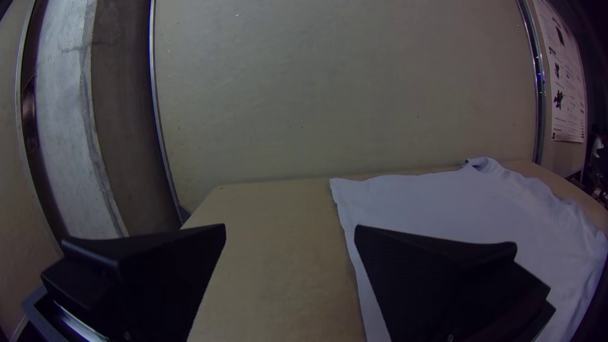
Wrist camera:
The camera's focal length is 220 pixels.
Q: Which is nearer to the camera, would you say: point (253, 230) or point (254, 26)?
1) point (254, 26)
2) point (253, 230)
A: 2) point (253, 230)
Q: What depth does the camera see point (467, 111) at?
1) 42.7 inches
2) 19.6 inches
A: 2) 19.6 inches
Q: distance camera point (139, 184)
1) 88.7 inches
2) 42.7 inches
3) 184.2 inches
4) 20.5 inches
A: 4) 20.5 inches
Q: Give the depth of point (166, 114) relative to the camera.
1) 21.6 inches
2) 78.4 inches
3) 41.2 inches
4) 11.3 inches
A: 1) 21.6 inches
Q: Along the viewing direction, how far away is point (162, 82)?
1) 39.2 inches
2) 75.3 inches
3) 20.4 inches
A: 3) 20.4 inches
